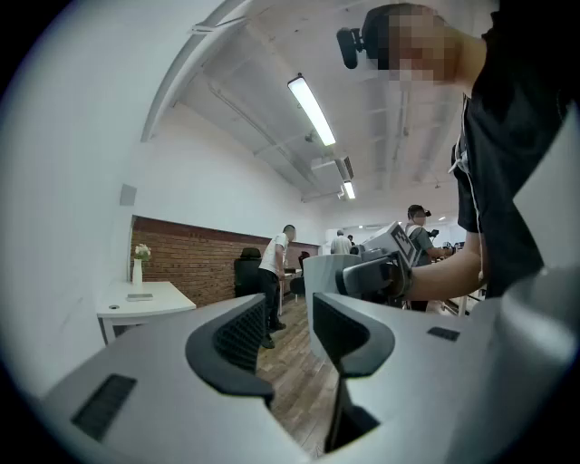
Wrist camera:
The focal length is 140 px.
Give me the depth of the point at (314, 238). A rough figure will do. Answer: 15 feet
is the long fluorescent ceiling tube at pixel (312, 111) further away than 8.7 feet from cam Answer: no
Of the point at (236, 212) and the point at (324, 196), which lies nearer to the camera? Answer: the point at (236, 212)
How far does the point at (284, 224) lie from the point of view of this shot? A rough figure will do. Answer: 10 feet
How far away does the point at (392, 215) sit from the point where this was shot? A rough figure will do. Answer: 13 feet
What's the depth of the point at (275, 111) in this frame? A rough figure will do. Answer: 6 feet
